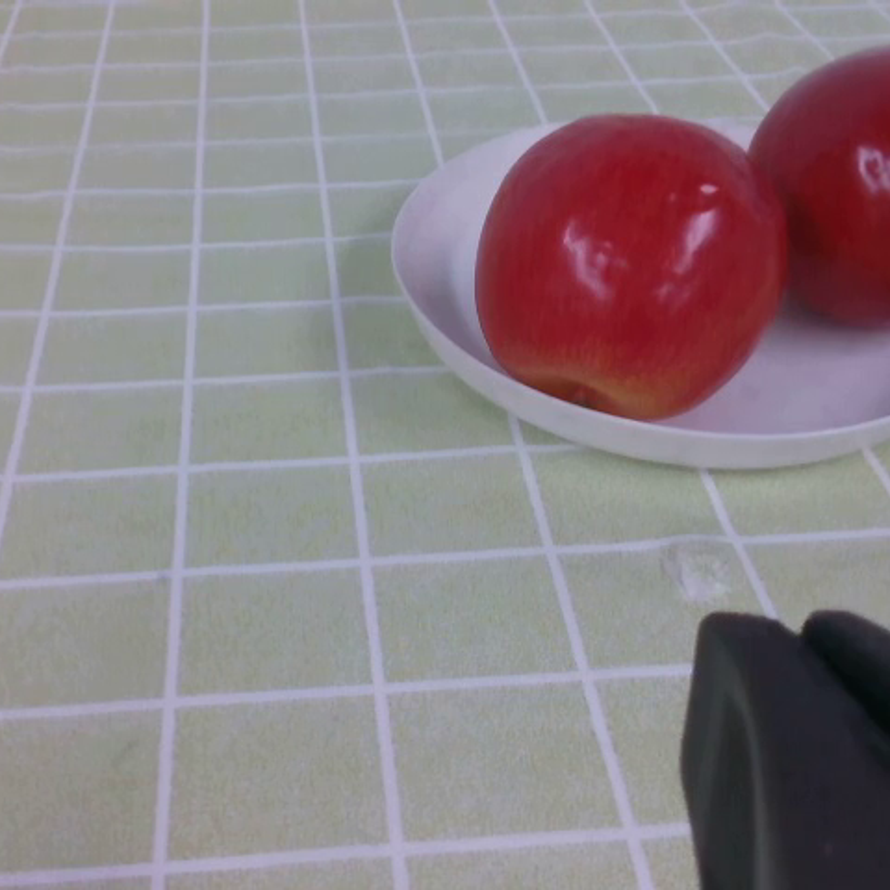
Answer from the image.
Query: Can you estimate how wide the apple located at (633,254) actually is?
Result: Around 8.0 cm.
